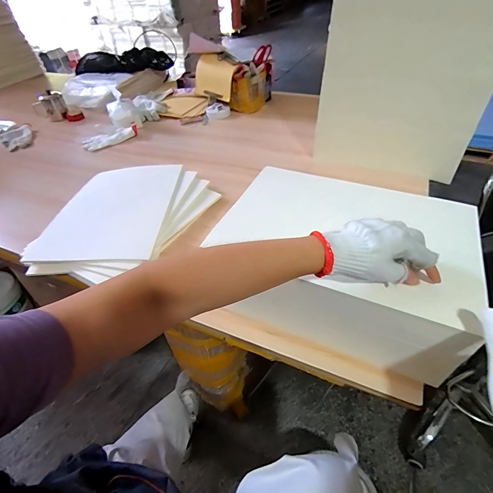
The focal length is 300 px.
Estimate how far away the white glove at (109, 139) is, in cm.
115.1
